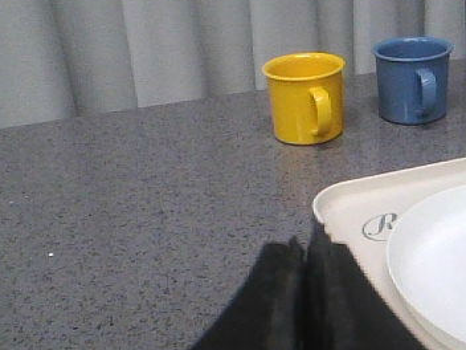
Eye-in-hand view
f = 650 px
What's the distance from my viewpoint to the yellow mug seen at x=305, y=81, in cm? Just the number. 57.6
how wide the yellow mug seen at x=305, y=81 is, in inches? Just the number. 2.7
